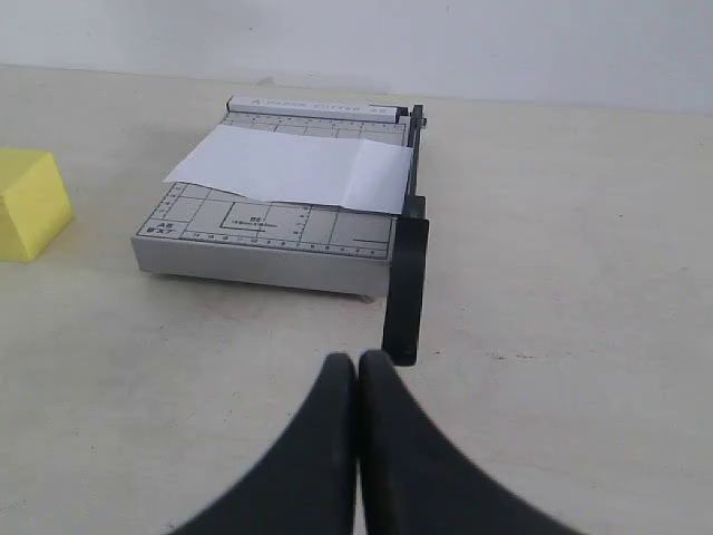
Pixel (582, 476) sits 27.8 centimeters from the camera.
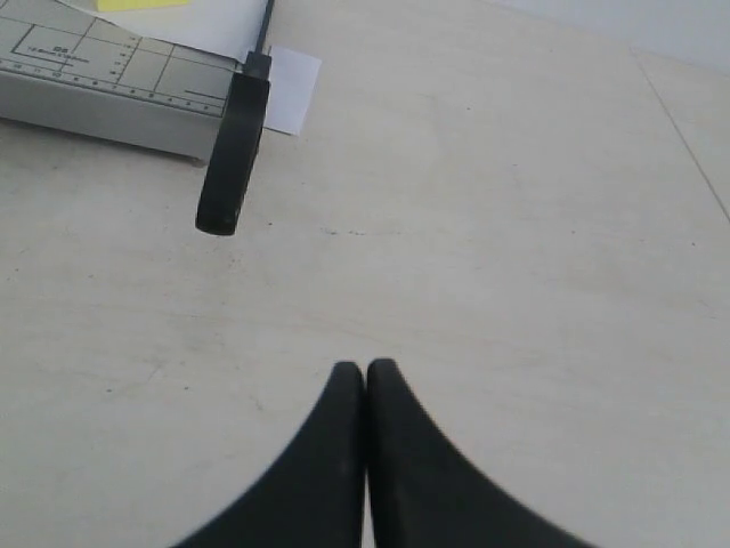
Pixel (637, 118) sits 54.5 centimeters from the camera.
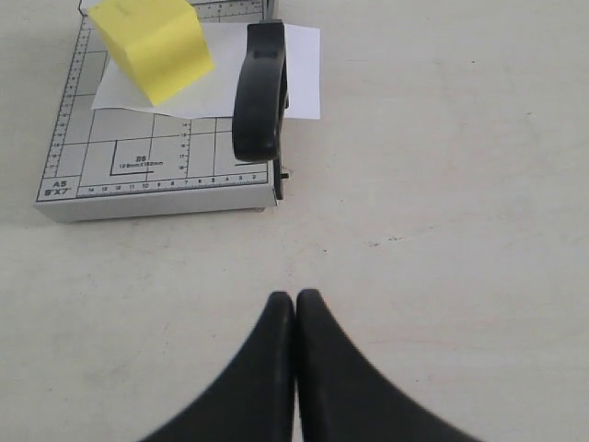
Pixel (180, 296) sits 32.5 centimeters from the camera.
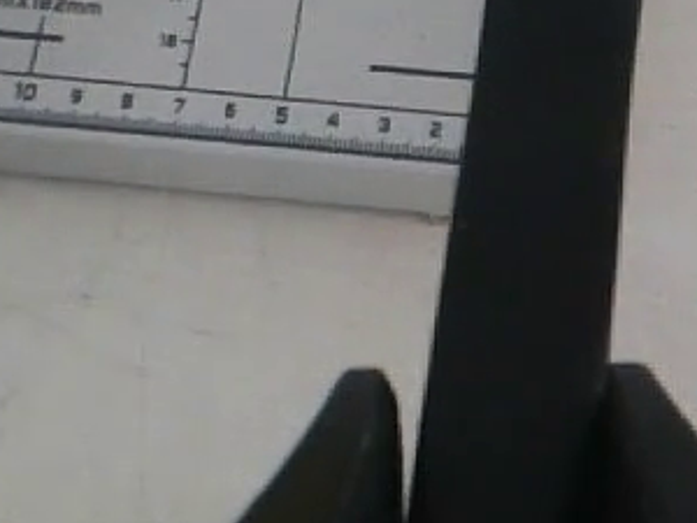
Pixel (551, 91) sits 12.2 centimeters from the camera.
